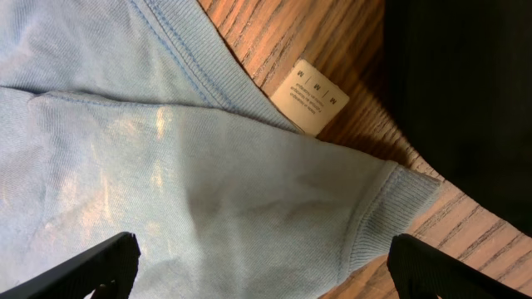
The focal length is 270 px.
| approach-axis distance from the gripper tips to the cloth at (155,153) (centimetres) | 4.6 |
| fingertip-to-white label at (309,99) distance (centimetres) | 6.2 |
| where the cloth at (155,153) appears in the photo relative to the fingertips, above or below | above |
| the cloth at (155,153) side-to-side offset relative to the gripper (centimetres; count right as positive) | -5.3 |
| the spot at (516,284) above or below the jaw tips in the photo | below |
